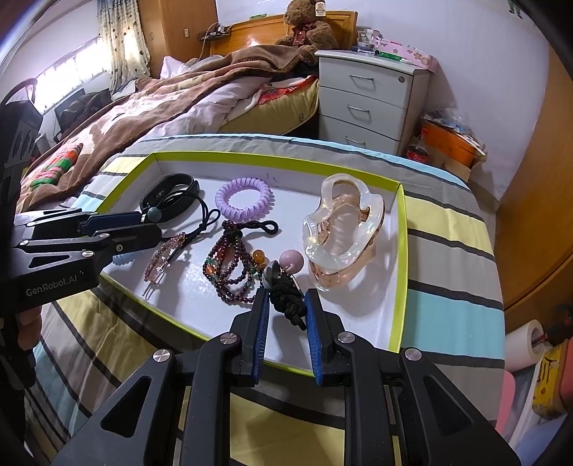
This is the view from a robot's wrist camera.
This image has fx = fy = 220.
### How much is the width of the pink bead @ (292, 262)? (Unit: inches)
0.6 in.

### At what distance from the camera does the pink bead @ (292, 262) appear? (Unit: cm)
12.7 cm.

